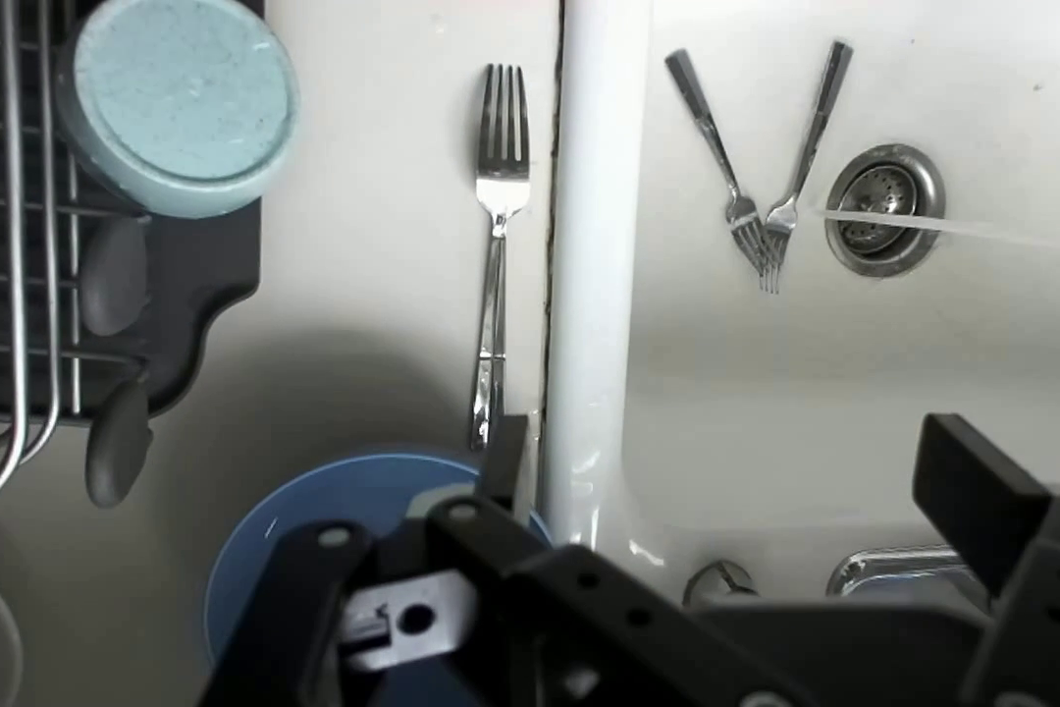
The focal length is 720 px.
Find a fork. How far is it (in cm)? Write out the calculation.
Pixel: (753, 244)
Edge pixels: (673, 52), (770, 283)
Size in pixels = √((770 - 673)² + (283 - 52)²) = 251 px
Actual size ≈ 19.8 cm
Depth = focal length · actual size / size in pixels = 720 · 19.8 / 251 = 56.8 cm
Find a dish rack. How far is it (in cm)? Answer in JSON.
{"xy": [203, 268], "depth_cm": 33.1}
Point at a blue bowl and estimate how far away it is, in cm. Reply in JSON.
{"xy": [360, 489], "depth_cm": 36.5}
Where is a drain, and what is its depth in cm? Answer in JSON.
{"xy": [887, 183], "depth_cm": 60.9}
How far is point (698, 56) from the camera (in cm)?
54.5
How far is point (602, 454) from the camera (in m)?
0.41
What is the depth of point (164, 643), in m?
0.39
